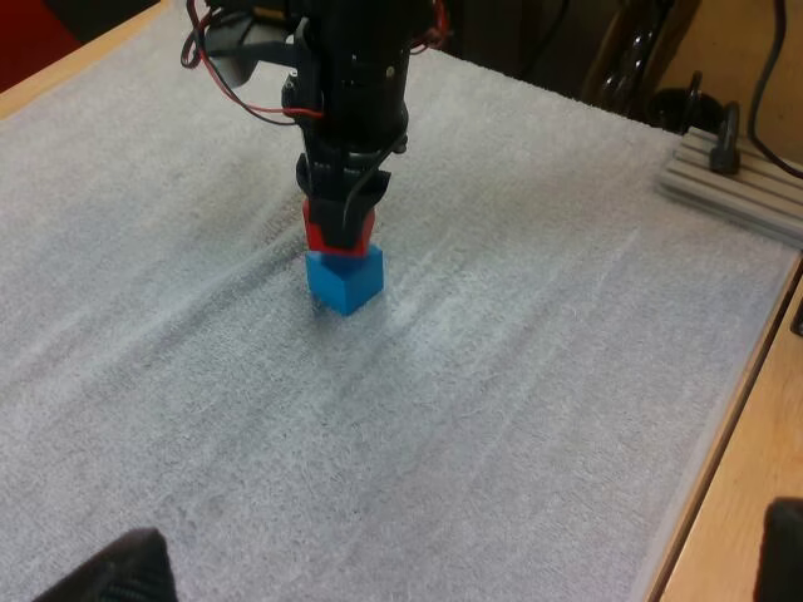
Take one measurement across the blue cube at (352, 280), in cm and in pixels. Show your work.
Real size ~ 5.3 cm
Endpoints: (309, 286), (383, 277)
Apparent size = sqrt((383 - 309)**2 + (286 - 277)**2) = 75 px
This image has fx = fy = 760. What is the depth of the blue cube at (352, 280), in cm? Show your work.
Distance from the camera = focal length * real size / apparent size = 760 * 5.3 / 75 = 53.7 cm
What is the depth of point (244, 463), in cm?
46.5
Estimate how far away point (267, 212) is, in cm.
61.3
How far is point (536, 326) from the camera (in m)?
0.54
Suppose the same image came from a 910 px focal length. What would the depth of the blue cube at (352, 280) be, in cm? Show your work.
Distance from the camera = focal length * real size / apparent size = 910 * 5.3 / 75 = 64.3 cm
